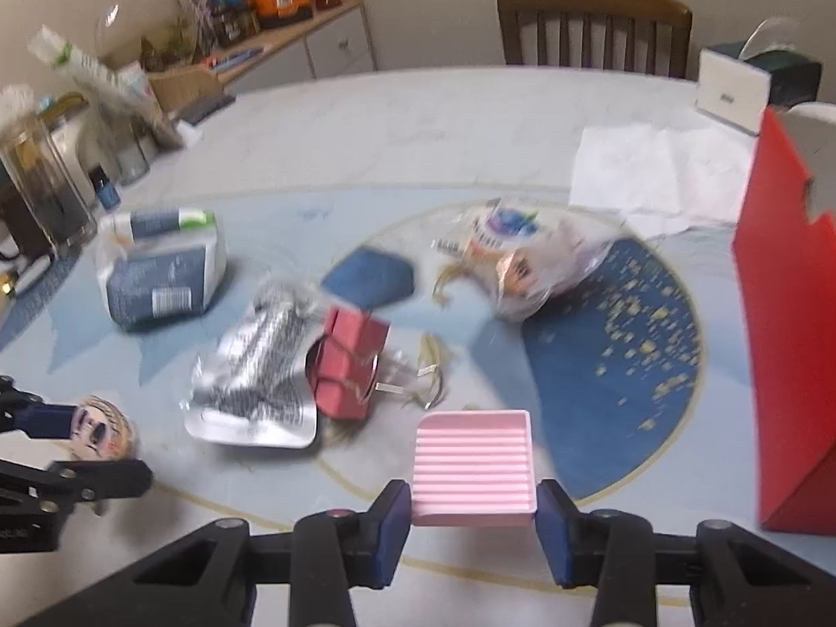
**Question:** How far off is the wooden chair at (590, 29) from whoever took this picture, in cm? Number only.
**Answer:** 98.1

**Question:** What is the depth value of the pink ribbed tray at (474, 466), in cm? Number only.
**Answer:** 15.8

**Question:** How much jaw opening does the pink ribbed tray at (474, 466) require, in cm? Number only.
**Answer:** 3.8

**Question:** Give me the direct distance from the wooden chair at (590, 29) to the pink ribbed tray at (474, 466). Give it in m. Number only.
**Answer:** 1.205

